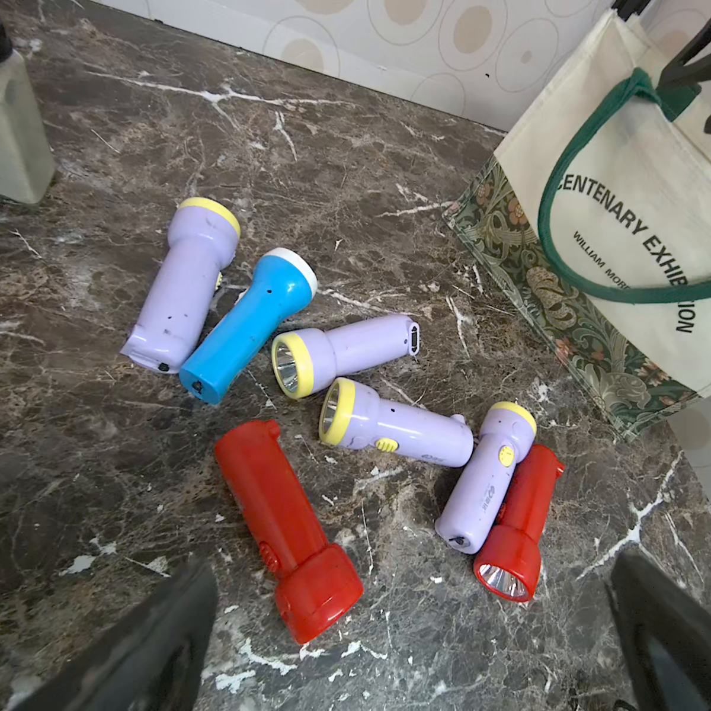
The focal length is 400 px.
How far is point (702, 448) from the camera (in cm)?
56.4
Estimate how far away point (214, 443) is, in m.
0.266
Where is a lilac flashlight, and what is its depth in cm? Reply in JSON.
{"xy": [466, 519], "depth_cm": 28.7}
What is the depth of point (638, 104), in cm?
30.8
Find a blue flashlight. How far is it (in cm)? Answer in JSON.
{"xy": [284, 285], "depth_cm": 29.5}
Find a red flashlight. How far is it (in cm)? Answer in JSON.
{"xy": [320, 588], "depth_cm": 22.1}
